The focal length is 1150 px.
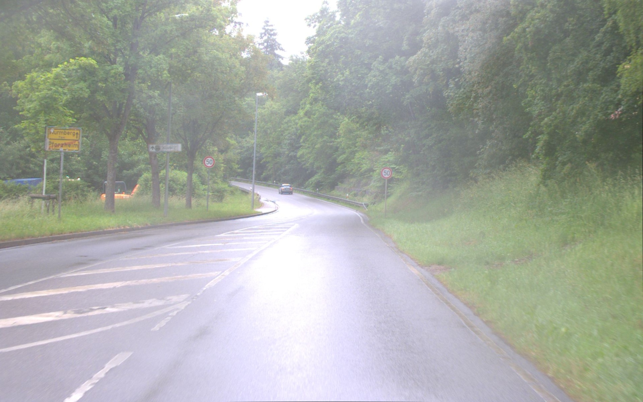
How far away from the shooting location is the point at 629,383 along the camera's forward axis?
8.63 metres

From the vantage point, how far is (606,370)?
30.1 feet

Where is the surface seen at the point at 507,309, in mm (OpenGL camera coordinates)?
(2222, -1321, -13518)

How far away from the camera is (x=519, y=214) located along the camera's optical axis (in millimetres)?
30497

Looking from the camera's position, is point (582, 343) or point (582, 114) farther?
point (582, 114)

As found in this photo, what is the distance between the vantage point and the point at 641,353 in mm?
10304

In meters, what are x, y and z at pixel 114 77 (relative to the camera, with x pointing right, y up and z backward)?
(-7.57, 4.38, -42.28)

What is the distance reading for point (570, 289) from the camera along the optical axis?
15.6 meters

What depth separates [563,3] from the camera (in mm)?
25266

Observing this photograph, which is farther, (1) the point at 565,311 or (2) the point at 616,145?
(2) the point at 616,145

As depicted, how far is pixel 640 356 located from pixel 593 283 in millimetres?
6663

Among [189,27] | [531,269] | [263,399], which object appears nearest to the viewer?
[263,399]

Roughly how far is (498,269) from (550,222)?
7.28 m

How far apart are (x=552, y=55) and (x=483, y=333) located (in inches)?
717

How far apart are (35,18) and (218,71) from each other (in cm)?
2653

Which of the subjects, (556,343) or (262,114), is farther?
(262,114)

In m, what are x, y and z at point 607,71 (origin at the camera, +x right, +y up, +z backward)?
(6.33, 2.74, -25.22)

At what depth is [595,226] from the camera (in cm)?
2359

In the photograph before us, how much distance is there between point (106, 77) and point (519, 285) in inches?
1137

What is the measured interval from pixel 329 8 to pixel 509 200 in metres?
27.8

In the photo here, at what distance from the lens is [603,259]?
18414mm

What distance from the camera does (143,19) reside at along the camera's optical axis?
46.6m

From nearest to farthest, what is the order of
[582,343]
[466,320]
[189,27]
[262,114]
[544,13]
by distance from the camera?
1. [582,343]
2. [466,320]
3. [544,13]
4. [189,27]
5. [262,114]
